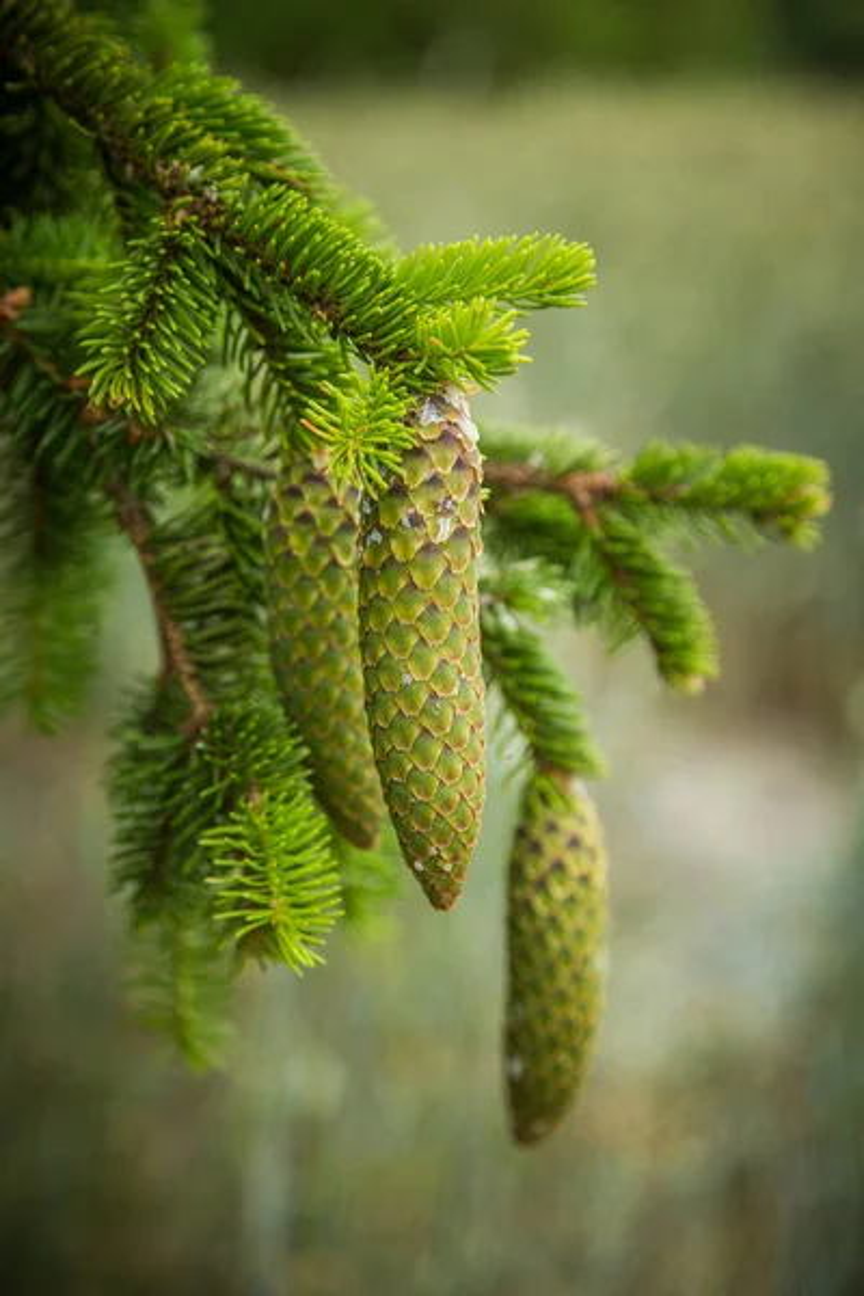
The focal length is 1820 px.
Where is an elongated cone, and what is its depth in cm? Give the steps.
Position in the image: (426, 646)
Endpoints: (426, 400), (435, 906)
Size in the image = √((435 − 426)² + (906 − 400)²) = 506 px
Actual size ≈ 10.7 cm
Distance = focal length × actual size / size in the image = 1820 × 10.7 / 506 = 38.5 cm
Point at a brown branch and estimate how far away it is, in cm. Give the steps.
Position in the image: (163, 616)
Endpoints: (115, 478), (201, 729)
Size in the image = √((201 − 115)² + (729 − 478)²) = 265 px
Actual size ≈ 7.0 cm
Distance = focal length × actual size / size in the image = 1820 × 7.0 / 265 = 48.1 cm
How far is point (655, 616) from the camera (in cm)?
52.7
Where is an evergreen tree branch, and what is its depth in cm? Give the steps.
Position in the image: (677, 487)
Endpoints: (487, 474), (828, 495)
Size in the image = √((828 − 487)² + (495 − 474)²) = 342 px
Actual size ≈ 9.6 cm
Distance = focal length × actual size / size in the image = 1820 × 9.6 / 342 = 51.1 cm
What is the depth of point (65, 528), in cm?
54.7
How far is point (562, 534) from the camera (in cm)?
52.8
